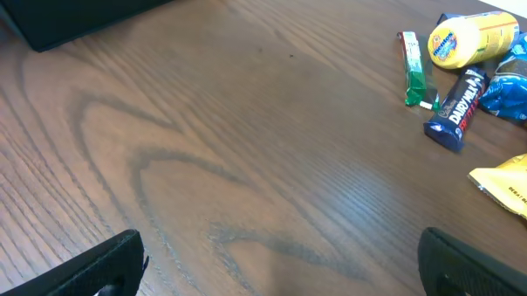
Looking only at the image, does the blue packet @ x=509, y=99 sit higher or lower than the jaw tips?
Higher.

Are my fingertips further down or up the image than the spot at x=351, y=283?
Up.

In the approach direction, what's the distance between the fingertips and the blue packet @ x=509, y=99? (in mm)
207 millimeters.

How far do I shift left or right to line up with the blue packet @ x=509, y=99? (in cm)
23.3 centimeters right.

